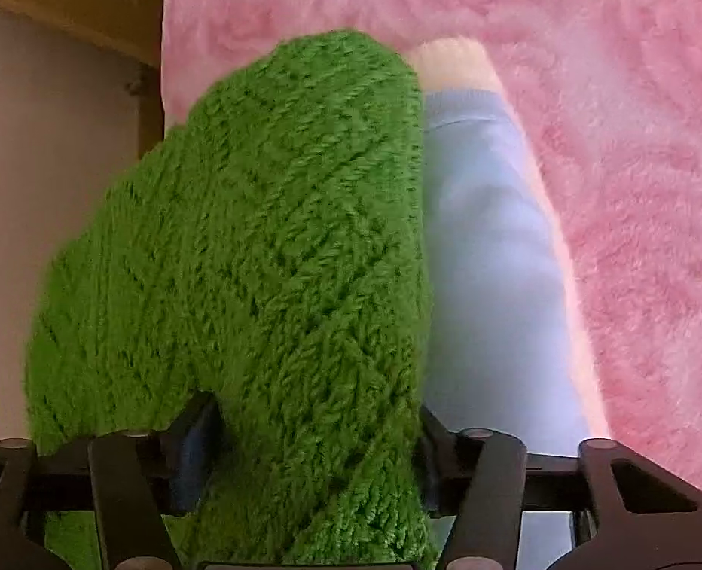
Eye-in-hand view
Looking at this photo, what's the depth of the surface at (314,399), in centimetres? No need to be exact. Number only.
11
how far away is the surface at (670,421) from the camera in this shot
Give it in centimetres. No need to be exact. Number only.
20
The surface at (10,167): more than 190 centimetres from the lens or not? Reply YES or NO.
NO.
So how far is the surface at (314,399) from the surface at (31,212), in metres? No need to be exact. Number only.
1.19
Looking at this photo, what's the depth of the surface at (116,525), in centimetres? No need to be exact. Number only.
6
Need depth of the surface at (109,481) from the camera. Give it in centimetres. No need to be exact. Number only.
7
